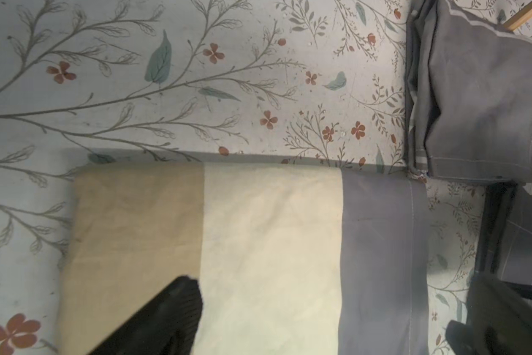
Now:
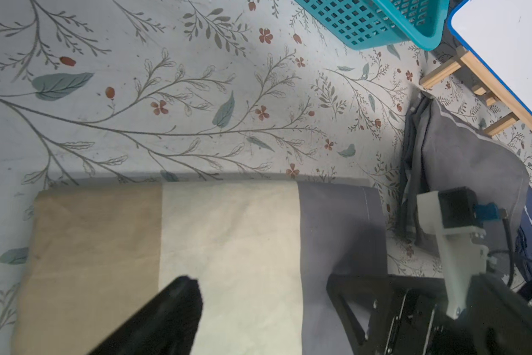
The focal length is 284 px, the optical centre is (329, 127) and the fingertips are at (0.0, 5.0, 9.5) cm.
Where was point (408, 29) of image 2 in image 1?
out of view
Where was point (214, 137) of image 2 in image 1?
[152, 98]
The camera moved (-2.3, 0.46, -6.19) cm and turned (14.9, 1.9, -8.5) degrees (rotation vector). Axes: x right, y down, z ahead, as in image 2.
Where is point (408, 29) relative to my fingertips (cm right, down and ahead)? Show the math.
Same point in image 1: out of view, so can't triangulate
Depth ≈ 27.0 cm
Right of the camera ≈ 7.4 cm
Down from the camera ≈ -8.7 cm
From the fingertips = (right, down, depth) - fingertips = (7.4, -8.7, 27.0) - (0.0, 5.0, 9.5) = (7.4, -13.7, 17.5) cm
If I closed now, would that point be between the fingertips? no
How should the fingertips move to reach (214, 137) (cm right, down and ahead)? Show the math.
Same point in image 1: (152, 98)
Lens distortion: small
With the camera's turn undone = (152, 98) rotated by (-14.9, -1.9, 8.5) degrees = (140, 145)
Disparity in x = 140 - 214 = -74 px
Pixels from centre = 140 - 329 = -189 px
Depth = (focal length × move right - pixels from centre × move ahead) / disparity = (284 × (-2.3) - (-189) × (-6.19)) / (-74) = (-653.2 - 1169.91) / (-74) = -1823.11 / (-74) = 24.6 cm
Right of the camera = (x - centre x) × depth / focal length = (214 - 329) × 24.6 / 284 = -10.0 cm
Down from the camera = (y - centre y) × depth / focal length = (137 - 127) × 24.6 / 284 = 0.9 cm
From the fingertips = (right, down, depth) - fingertips = (-10.0, 0.9, 24.6) - (0.0, 5.0, 9.5) = (-10.0, -4.1, 15.1) cm
If I closed now, would that point be between the fingertips? no
